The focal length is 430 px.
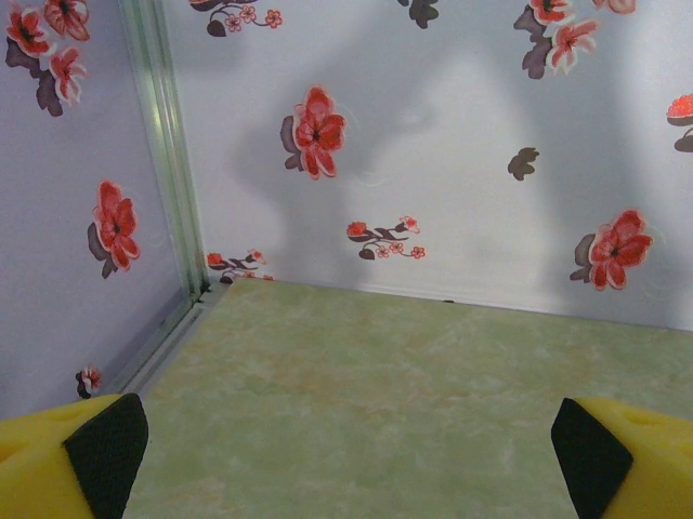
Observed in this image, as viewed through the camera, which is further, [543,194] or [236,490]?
[543,194]

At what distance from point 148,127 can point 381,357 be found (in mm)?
427

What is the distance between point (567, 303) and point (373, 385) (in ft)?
1.043

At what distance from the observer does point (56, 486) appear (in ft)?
0.218

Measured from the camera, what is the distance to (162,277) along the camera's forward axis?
63.6 centimetres

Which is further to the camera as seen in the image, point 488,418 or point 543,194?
point 543,194

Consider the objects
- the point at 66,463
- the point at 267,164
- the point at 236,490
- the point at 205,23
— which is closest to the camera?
the point at 66,463

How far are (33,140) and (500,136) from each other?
19.78 inches

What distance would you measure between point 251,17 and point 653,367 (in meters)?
0.655

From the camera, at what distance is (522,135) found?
1.679ft

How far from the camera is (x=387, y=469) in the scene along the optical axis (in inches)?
16.02

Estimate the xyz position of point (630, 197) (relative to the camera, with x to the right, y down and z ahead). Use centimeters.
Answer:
(35.1, -7.7, 52.1)

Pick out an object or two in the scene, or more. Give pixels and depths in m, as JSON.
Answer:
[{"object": "metal post", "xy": [173, 162], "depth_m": 0.597}]

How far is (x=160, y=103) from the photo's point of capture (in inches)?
21.85

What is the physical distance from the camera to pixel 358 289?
0.666m

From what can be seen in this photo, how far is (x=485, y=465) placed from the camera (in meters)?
0.412

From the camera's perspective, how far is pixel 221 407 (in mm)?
467

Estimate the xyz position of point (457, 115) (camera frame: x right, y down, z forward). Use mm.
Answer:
(135, -175, 515)
